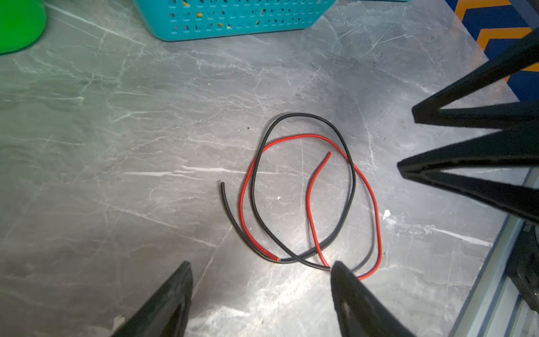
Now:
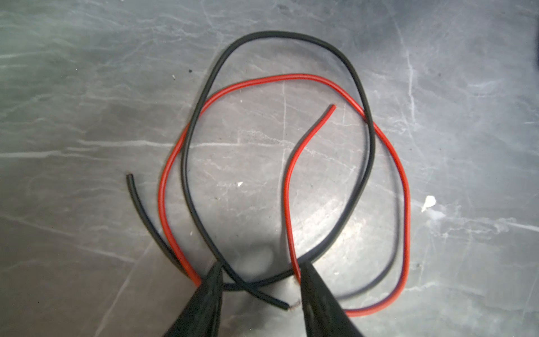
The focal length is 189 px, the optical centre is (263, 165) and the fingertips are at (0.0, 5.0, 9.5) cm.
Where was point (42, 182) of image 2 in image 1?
[159, 191]
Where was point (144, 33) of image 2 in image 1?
[221, 104]
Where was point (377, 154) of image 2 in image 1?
[356, 183]
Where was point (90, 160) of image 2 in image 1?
[189, 178]
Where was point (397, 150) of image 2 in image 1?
[368, 181]
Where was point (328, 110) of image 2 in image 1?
[327, 155]
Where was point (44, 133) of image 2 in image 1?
[162, 160]
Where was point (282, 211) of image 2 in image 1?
[306, 216]
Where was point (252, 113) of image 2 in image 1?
[284, 155]
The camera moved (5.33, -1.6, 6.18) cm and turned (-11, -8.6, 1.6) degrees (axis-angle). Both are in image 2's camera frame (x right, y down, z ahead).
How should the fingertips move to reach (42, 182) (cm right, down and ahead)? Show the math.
Match in image 1: (159, 191)
Lens distortion: small
Corrected for the turn = (159, 191) rotated by (11, 8.6, -1.6) degrees = (194, 156)
Disparity in x = 194 − 42 = 152 px
Pixels from centre = 194 − 263 = -69 px
Depth = (focal length × move right − pixels from centre × move ahead) ÷ disparity = (189 × 5.33 − (-69) × 6.18) ÷ 152 = (1007.37 − (-426.42)) ÷ 152 = 1433.79 ÷ 152 = 9.4 cm
Right of the camera = (x − centre x) × depth ÷ focal length = (42 − 263) × 9.4 ÷ 189 = -11.0 cm
Down from the camera = (y − centre y) × depth ÷ focal length = (182 − 165) × 9.4 ÷ 189 = 0.8 cm
Offset = (right, down, depth) − fingertips = (-11.0, 0.8, 9.4) − (0.0, 5.0, 9.5) = (-11.0, -4.2, -0.1) cm
Would the fingertips close on that exact spot? no
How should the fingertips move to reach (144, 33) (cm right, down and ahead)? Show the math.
Match in image 1: (221, 104)
Lens distortion: small
Corrected for the turn = (221, 104) rotated by (11, 8.6, -1.6) degrees = (246, 64)
Disparity in x = 246 − 144 = 102 px
Pixels from centre = 246 − 263 = -17 px
Depth = (focal length × move right − pixels from centre × move ahead) ÷ disparity = (189 × 5.33 − (-17) × 6.18) ÷ 102 = (1007.37 − (-105.06)) ÷ 102 = 1112.43 ÷ 102 = 10.9 cm
Right of the camera ≈ -6.9 cm
Down from the camera ≈ -7.1 cm
Offset = (right, down, depth) − fingertips = (-6.9, -7.1, 10.9) − (0.0, 5.0, 9.5) = (-6.9, -12.1, 1.4) cm
Would the fingertips close on that exact spot? no
